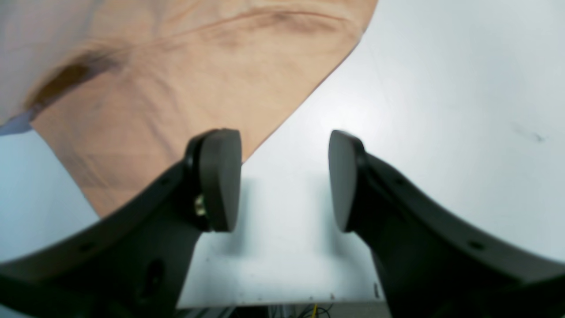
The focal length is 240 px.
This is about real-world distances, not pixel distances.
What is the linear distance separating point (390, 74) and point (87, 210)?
21.9cm

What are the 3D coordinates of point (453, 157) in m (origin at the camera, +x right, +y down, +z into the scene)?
(0.097, -0.001, 0.137)

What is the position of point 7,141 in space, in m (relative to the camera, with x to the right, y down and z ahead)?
(-0.215, -0.014, 0.185)

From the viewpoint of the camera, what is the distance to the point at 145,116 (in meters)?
0.164

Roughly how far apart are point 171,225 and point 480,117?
0.166 metres

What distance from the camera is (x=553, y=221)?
12.7 cm

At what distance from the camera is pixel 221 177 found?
8.2 centimetres

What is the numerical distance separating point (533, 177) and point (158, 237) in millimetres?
184

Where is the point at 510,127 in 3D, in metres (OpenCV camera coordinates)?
(0.128, -0.018, 0.135)

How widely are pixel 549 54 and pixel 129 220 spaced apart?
22.0 centimetres

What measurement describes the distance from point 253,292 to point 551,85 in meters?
0.209

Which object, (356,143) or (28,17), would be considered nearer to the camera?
(356,143)

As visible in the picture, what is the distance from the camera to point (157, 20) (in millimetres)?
174

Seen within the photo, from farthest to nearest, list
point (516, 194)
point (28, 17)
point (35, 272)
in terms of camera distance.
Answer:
point (28, 17) → point (516, 194) → point (35, 272)

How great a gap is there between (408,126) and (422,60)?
0.042 metres

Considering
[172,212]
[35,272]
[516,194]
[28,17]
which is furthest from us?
[28,17]

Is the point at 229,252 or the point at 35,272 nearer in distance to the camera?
the point at 35,272

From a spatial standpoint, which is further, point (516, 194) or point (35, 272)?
point (516, 194)

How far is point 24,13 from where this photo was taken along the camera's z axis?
0.662 feet

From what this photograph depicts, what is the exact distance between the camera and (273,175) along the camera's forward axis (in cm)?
15.1

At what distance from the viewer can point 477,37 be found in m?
0.142

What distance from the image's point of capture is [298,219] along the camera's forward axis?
146 mm

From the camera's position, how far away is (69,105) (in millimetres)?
173
